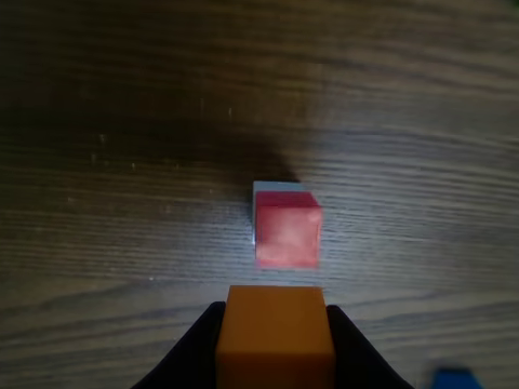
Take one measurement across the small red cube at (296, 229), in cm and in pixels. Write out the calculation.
Real span: about 2.4 cm
Edge pixels: (256, 229), (320, 229)
Apparent span = 320 - 256 = 64 px
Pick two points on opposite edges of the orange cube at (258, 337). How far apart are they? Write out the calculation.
Real span: about 2.5 cm
Edge pixels: (220, 337), (330, 337)
Apparent span = 330 - 220 = 110 px
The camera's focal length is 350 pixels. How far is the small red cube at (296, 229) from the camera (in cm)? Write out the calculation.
Depth = focal length * real span / apparent span = 350 * 2.4 / 64 = 13.1 cm
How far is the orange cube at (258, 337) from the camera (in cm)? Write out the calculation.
Depth = focal length * real span / apparent span = 350 * 2.5 / 110 = 8.0 cm
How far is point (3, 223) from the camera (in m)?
0.184
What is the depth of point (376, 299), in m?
0.208
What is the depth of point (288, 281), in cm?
20.2
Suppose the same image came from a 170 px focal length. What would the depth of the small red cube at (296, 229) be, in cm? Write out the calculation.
Depth = focal length * real span / apparent span = 170 * 2.4 / 64 = 6.4 cm
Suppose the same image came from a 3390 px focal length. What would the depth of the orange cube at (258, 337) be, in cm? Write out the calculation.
Depth = focal length * real span / apparent span = 3390 * 2.5 / 110 = 77.0 cm
